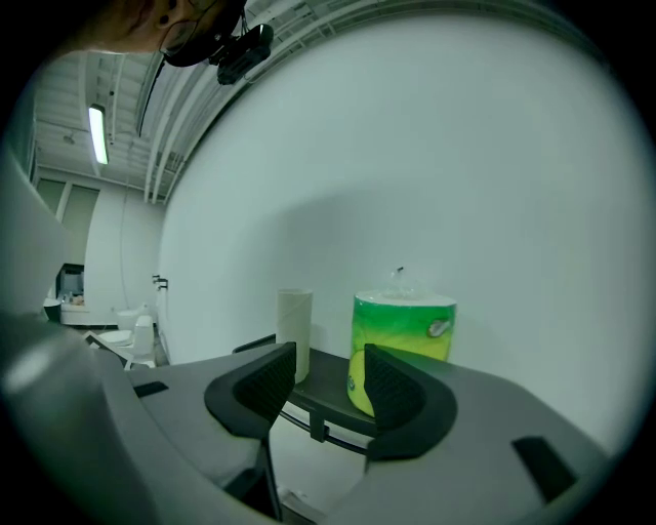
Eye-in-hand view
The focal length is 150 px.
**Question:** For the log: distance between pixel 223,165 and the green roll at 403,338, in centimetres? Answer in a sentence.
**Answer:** From pixel 223,165 to the green roll at 403,338 it is 77.9 cm.

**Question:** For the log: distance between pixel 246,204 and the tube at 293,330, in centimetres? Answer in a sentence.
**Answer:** From pixel 246,204 to the tube at 293,330 it is 35.5 cm.

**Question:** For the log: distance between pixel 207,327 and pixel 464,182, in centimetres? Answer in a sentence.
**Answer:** From pixel 207,327 to pixel 464,182 it is 73.7 cm.

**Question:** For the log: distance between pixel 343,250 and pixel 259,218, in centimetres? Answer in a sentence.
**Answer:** From pixel 343,250 to pixel 259,218 it is 21.9 cm.

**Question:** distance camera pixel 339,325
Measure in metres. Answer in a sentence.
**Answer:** The camera is separated from pixel 339,325 by 0.209 m.

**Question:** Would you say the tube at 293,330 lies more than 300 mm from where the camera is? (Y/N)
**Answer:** N.

